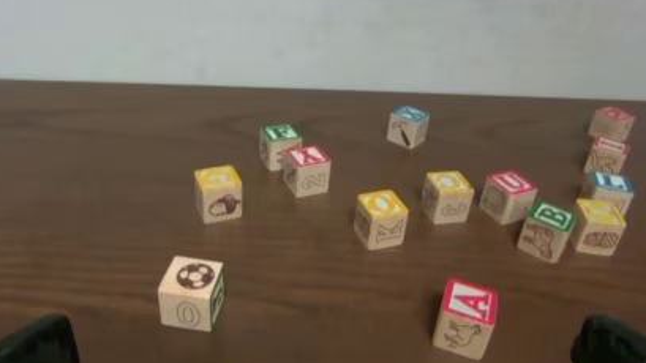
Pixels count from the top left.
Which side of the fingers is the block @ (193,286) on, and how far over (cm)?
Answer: Left: 7.2 centimetres.
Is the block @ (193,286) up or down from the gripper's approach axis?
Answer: Down.
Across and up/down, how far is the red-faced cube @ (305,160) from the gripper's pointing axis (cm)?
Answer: Left: 1.3 centimetres / down: 11.0 centimetres.
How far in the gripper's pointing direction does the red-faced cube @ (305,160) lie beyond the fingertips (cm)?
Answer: 30.8 centimetres.
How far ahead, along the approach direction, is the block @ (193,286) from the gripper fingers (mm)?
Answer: 158 millimetres.
